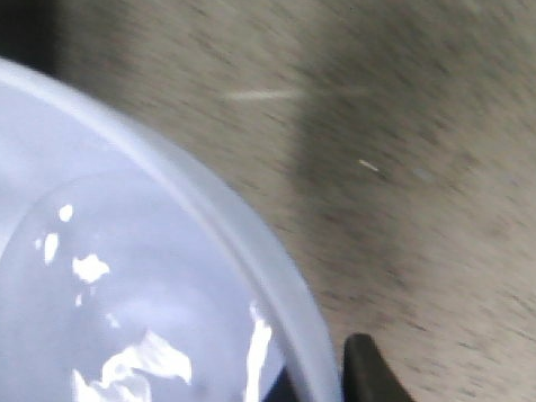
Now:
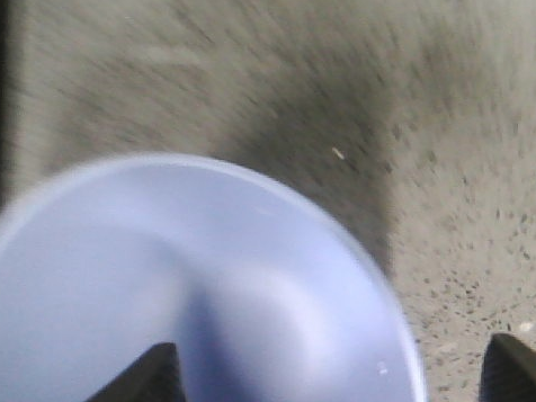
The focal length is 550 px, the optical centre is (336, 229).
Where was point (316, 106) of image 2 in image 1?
[343, 118]
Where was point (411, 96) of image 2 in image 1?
[441, 95]
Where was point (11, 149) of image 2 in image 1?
hidden
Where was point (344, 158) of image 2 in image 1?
[375, 169]
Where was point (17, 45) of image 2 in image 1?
hidden
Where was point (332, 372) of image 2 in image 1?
hidden
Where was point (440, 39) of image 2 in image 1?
[467, 31]
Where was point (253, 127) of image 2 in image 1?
[282, 148]
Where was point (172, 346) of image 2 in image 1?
on the gripper
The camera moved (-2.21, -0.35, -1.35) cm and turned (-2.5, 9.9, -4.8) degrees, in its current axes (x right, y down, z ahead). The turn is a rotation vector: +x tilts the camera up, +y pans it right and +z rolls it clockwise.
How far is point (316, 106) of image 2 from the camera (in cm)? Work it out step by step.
In image 1: (343, 118)
Lens distortion: small
With the camera's turn undone = (343, 118) rotated by (2.5, -9.9, 4.8) degrees = (257, 88)
Shift in x = 257 − 316 = -59 px
Pixels from centre = 257 − 336 = -79 px
Depth = (focal length × move right − pixels from centre × move ahead) ÷ shift = (550 × (-2.21) − (-79) × (-1.35)) ÷ (-59) = (-1215.5 − 106.65) ÷ (-59) = -1322.15 ÷ (-59) = 22.4 cm
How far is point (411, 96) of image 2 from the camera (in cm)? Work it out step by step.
In image 1: (441, 95)
Lens distortion: small
With the camera's turn undone = (441, 95) rotated by (2.5, -9.9, 4.8) degrees = (357, 77)
Shift in x = 357 − 411 = -54 px
Pixels from centre = 357 − 336 = 21 px
Depth = (focal length × move right − pixels from centre × move ahead) ÷ shift = (550 × (-2.21) − 21 × (-1.35)) ÷ (-54) = (-1215.5 − (-28.35)) ÷ (-54) = -1187.15 ÷ (-54) = 22.0 cm
